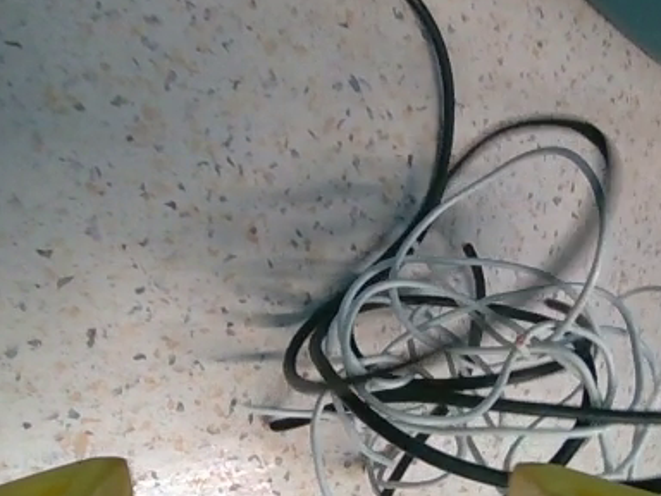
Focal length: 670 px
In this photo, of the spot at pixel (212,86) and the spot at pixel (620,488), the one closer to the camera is the spot at pixel (620,488).
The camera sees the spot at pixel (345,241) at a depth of 7.5 inches.
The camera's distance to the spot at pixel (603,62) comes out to 9.9 inches.
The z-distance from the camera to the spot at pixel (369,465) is 7.8 inches.
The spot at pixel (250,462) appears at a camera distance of 7.0 inches.
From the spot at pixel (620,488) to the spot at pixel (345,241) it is 4.6 inches.
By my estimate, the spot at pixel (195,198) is 6.4 inches from the camera.
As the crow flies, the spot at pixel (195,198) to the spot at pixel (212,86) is 1.1 inches.
